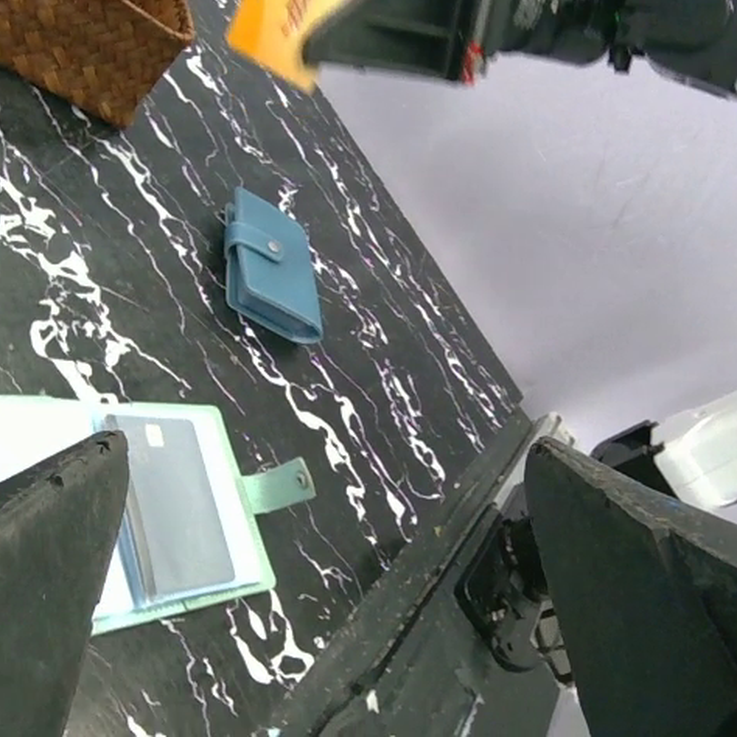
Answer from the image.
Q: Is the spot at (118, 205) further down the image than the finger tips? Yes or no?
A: No.
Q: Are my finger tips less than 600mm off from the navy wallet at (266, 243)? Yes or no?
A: Yes.
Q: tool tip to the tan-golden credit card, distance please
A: Around 264mm, I'd say.
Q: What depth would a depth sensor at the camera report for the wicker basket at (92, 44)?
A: It's about 393mm away.
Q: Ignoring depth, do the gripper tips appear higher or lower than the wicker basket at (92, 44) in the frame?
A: The gripper tips are lower in the frame.
